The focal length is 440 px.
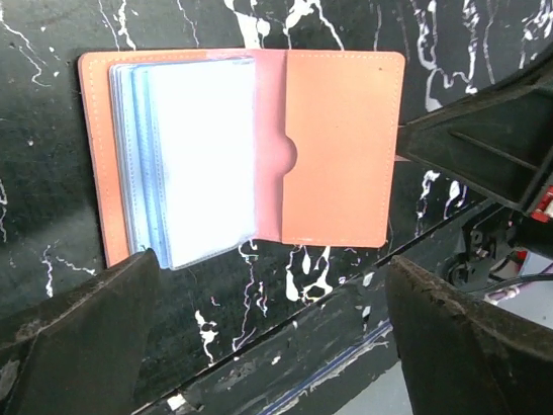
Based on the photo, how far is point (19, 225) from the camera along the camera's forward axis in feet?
0.596

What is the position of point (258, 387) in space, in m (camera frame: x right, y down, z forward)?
(-0.013, 0.127, 0.309)

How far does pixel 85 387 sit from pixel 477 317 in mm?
83

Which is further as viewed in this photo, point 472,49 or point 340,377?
point 340,377

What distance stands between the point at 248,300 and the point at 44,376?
0.200 meters

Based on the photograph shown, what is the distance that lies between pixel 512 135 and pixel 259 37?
5.50 inches

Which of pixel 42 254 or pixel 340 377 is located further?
pixel 340 377

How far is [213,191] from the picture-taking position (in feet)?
0.703

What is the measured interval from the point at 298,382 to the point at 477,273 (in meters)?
0.225

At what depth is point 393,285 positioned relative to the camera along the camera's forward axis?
0.135 m

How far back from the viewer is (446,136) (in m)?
0.240

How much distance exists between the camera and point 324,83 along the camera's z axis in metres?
0.204

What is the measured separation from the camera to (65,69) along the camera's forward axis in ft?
0.569

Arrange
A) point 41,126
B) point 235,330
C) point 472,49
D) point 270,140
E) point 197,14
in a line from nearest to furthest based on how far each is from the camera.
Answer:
point 41,126
point 197,14
point 270,140
point 235,330
point 472,49

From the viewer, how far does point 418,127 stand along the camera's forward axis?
0.800 feet

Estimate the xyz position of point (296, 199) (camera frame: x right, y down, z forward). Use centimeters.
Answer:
(1.1, -0.4, 22.8)

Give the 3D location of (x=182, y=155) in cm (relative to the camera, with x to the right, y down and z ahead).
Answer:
(-4.3, -2.4, 19.9)

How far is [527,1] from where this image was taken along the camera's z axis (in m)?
0.351

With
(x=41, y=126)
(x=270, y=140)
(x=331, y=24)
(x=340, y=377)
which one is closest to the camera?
(x=41, y=126)

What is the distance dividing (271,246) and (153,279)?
131 millimetres

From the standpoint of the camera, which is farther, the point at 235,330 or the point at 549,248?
the point at 549,248

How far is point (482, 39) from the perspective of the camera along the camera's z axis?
332mm

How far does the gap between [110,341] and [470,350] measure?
0.081 metres
